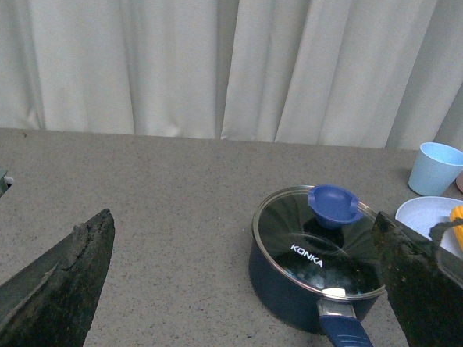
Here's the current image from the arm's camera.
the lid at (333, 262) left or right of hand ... right
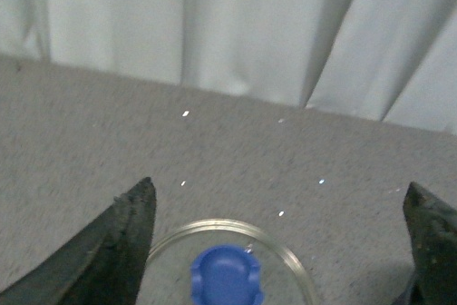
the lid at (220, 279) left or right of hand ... left
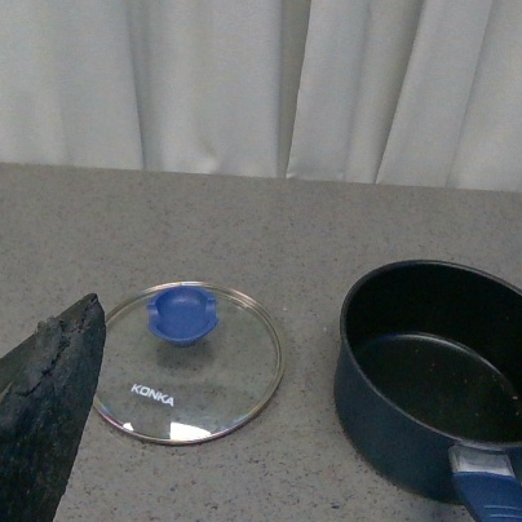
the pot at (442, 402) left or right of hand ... right
